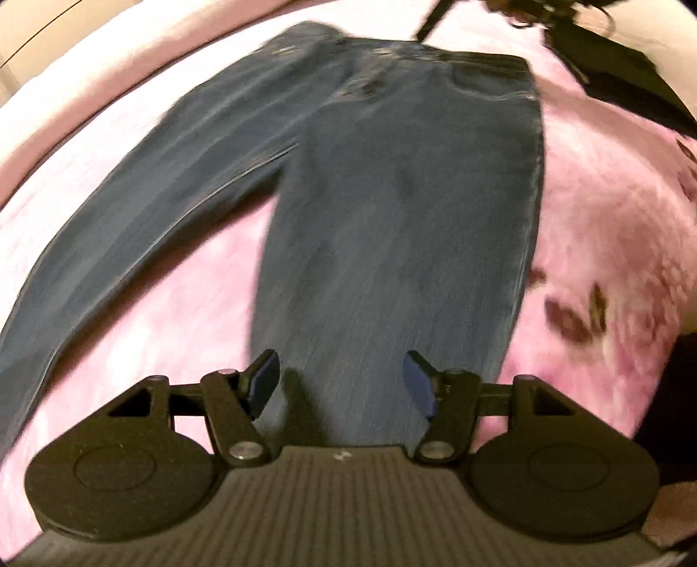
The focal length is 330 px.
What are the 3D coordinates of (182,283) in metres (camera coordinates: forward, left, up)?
(0.253, 0.142, 0.005)

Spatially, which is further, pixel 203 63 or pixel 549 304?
pixel 203 63

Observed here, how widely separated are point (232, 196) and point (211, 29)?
454 millimetres

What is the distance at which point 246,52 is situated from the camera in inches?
16.07

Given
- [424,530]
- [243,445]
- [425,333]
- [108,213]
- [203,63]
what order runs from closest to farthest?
[424,530] → [243,445] → [425,333] → [108,213] → [203,63]

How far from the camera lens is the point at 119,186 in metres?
0.31

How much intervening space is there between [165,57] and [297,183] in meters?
0.46

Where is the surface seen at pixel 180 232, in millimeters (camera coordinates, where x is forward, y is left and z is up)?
(263, 151, 52)

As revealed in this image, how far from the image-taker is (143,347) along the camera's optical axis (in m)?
0.23

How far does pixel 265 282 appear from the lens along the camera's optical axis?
23.9 cm

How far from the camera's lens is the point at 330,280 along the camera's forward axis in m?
0.23

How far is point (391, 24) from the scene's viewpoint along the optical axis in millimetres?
418

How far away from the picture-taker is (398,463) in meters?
0.06

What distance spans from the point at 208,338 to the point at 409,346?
0.15 m

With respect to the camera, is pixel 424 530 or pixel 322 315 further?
pixel 322 315

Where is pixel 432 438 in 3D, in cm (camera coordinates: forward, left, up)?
(6.6, -1.9, -3.4)

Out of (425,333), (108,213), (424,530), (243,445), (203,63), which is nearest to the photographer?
(424,530)

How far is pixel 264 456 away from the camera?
0.203 feet

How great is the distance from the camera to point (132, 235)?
27.0cm

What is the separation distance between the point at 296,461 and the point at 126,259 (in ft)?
0.95

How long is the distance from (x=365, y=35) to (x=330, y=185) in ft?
1.14

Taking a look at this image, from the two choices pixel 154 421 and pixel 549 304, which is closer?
pixel 154 421

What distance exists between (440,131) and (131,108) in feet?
1.63
